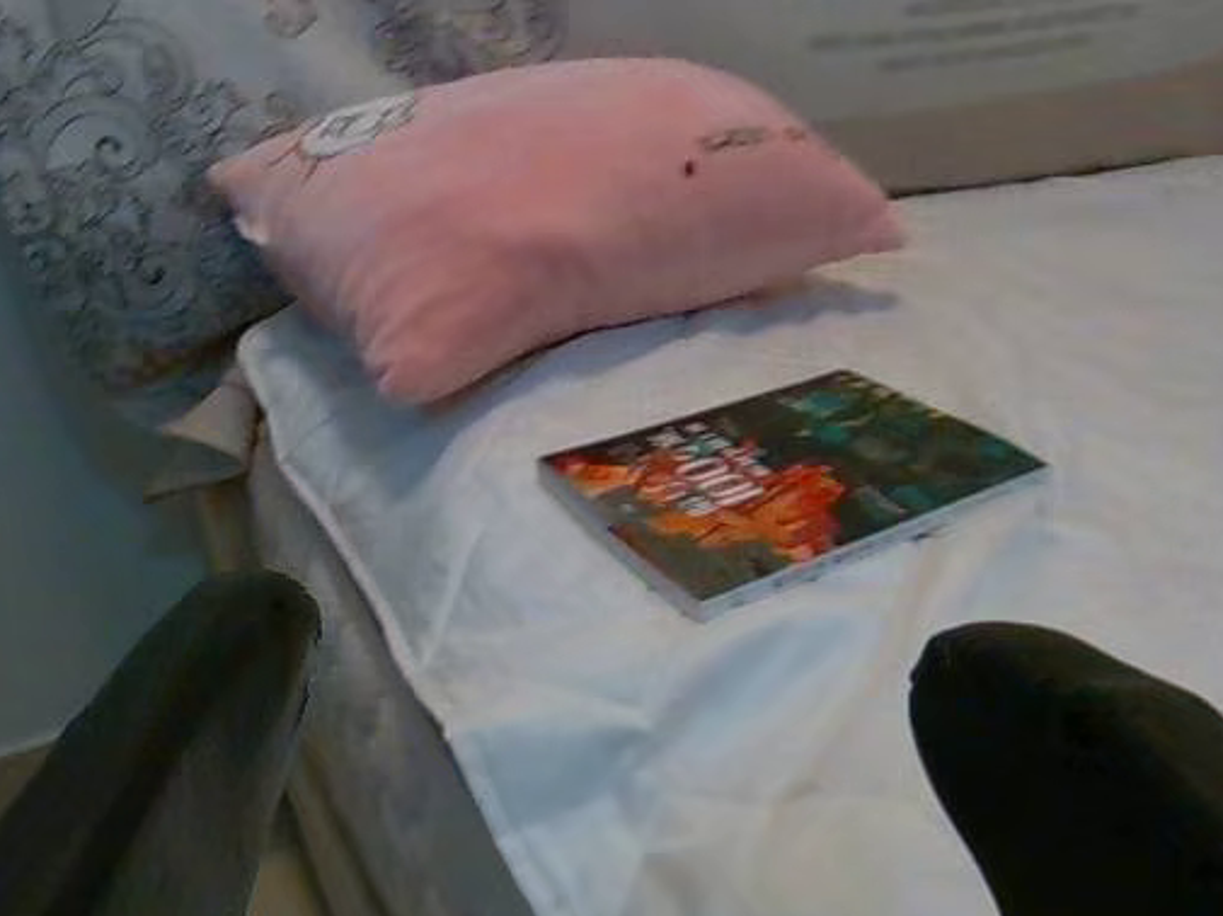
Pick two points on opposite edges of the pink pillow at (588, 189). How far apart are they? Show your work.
Actual span ~ 32.5 cm
Opposite edges: (290, 287), (798, 121)
Span in pixels = sqrt((798 - 290)**2 + (287 - 121)**2) = 534 px
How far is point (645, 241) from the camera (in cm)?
55.5
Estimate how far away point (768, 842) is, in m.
0.308
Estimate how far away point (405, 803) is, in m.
0.494
